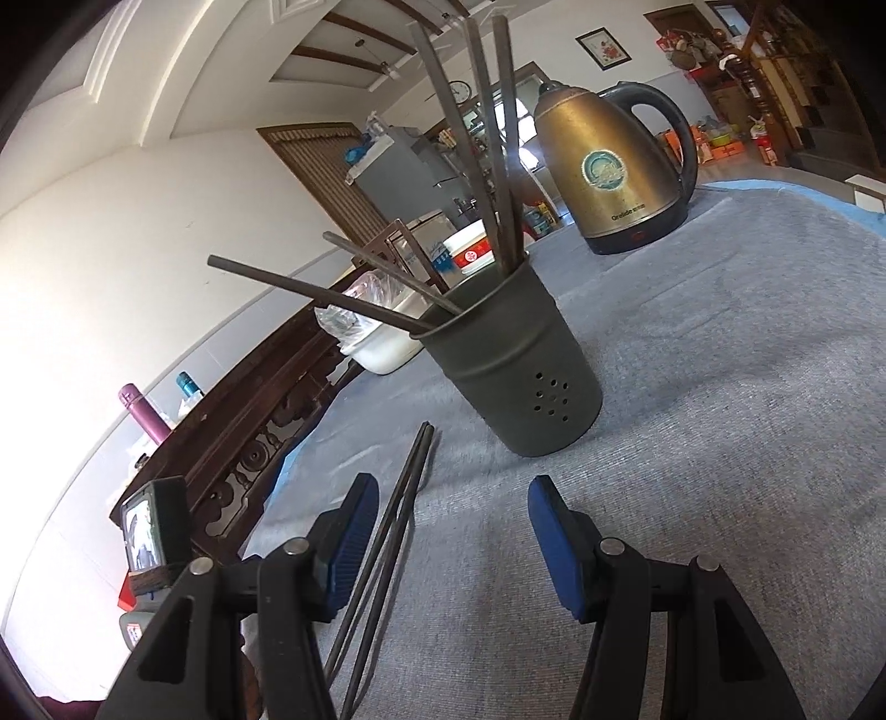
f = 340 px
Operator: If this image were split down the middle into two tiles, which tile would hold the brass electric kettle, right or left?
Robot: right
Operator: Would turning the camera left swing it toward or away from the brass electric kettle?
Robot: away from
